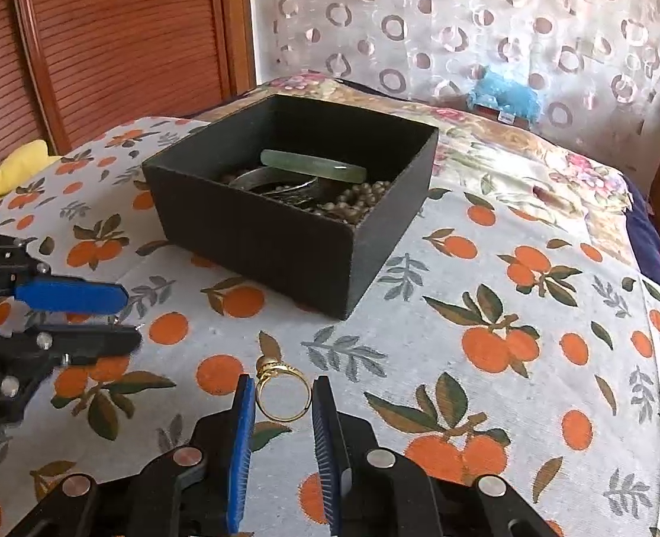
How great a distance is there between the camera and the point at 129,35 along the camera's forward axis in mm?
762

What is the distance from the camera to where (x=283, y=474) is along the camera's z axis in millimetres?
119

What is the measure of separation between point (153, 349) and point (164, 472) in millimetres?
106

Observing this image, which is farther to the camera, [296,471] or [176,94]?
[176,94]

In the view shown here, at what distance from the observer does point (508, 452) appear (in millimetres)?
126

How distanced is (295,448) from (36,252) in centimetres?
23.3

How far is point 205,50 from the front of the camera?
1.057m

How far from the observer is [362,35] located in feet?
5.682

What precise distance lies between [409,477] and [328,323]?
0.107 meters

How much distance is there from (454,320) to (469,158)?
92.4 centimetres

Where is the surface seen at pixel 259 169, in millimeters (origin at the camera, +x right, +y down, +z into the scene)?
(-47, -68, 241)

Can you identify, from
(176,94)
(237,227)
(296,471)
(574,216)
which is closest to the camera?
(296,471)

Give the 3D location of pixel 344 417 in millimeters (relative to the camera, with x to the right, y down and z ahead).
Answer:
(5, 40, 94)

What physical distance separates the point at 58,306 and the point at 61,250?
0.311 feet

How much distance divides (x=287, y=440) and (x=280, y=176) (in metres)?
0.179

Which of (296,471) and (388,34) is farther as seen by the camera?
(388,34)

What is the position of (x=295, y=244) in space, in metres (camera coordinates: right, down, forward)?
(-0.015, -0.010, 0.153)

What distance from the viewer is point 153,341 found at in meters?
0.159

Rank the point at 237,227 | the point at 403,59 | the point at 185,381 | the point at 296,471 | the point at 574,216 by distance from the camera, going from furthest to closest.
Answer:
the point at 403,59 → the point at 574,216 → the point at 237,227 → the point at 185,381 → the point at 296,471

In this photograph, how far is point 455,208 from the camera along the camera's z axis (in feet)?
0.809

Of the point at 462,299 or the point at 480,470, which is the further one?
the point at 462,299

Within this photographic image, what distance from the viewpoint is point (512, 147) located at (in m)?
1.052

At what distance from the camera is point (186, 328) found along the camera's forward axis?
6.53 inches
